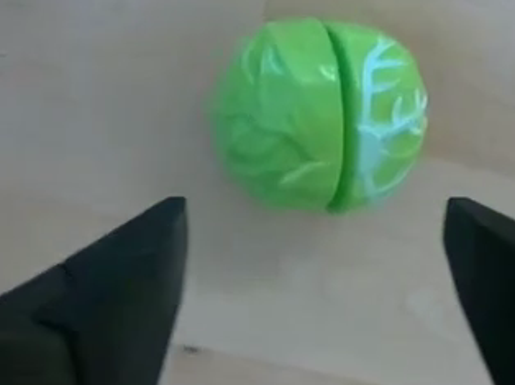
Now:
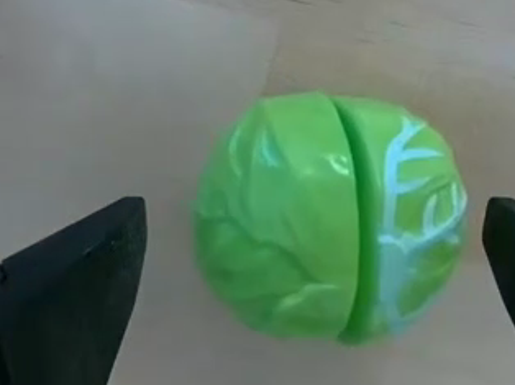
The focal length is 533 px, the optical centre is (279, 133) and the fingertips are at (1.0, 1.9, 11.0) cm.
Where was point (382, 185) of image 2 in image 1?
[361, 87]
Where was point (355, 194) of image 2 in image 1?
[340, 94]
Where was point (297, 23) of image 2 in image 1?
out of view
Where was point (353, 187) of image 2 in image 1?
[339, 89]
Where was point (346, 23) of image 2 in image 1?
out of view
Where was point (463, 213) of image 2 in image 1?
[423, 111]
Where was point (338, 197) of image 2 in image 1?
[328, 97]
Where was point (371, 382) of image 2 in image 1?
[352, 246]
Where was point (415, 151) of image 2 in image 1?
[386, 62]
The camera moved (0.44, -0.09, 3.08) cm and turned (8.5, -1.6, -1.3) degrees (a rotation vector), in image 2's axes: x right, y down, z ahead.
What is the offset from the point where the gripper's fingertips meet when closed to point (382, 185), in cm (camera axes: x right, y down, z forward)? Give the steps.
Match in image 1: (361, 87)
Lens distortion: small
Without the rotation = (361, 87) rotated by (-8.5, 1.6, 1.3) degrees = (376, 168)
Shift in y = 168 − 185 = -17 px
Pixels from centre = 168 − 133 = 35 px
Depth = (focal length × move down − pixels from centre × move ahead) / shift = (533 × (-0.09) − 35 × 3.08) / (-17) = (-47.97 − 107.8) / (-17) = -155.77 / (-17) = 9.2 cm
Right of the camera = (x − centre x) × depth / focal length = (382 − 279) × 9.2 / 533 = 1.8 cm
Down from the camera = (y − centre y) × depth / focal length = (185 − 133) × 9.2 / 533 = 0.9 cm
Offset = (right, down, depth) − fingertips = (1.8, 0.9, 9.2) − (1.0, 1.9, 11.0) = (0.8, -1.0, -1.8) cm
Between the fingers? maybe
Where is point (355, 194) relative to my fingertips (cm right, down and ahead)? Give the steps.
Match in image 1: (340, 94)
Lens distortion: small
Without the rotation = (340, 94) rotated by (-8.5, 1.6, 1.3) degrees = (355, 175)
Shift in y = 175 − 194 = -19 px
Pixels from centre = 175 − 133 = 42 px
Depth = (focal length × move down − pixels from centre × move ahead) / shift = (533 × (-0.09) − 42 × 3.08) / (-19) = (-47.97 − 129.36) / (-19) = -177.33 / (-19) = 9.3 cm
Right of the camera = (x − centre x) × depth / focal length = (355 − 279) × 9.3 / 533 = 1.3 cm
Down from the camera = (y − centre y) × depth / focal length = (194 − 133) × 9.3 / 533 = 1.1 cm
Offset = (right, down, depth) − fingertips = (1.3, 1.1, 9.3) − (1.0, 1.9, 11.0) = (0.3, -0.8, -1.7) cm
Between the fingers? maybe
